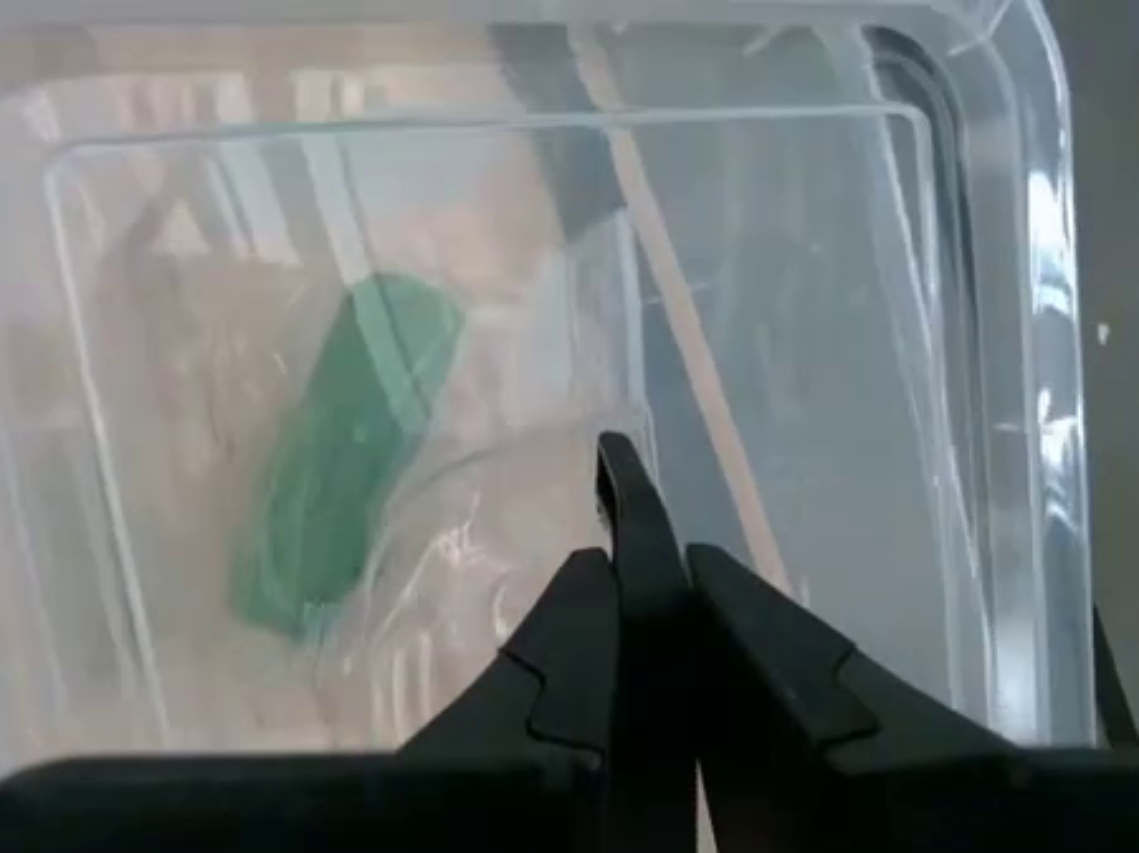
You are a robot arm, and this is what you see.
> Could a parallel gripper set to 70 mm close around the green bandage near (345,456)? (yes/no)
yes
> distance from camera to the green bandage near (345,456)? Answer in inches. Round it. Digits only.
11
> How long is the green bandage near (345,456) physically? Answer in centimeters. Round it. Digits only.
13
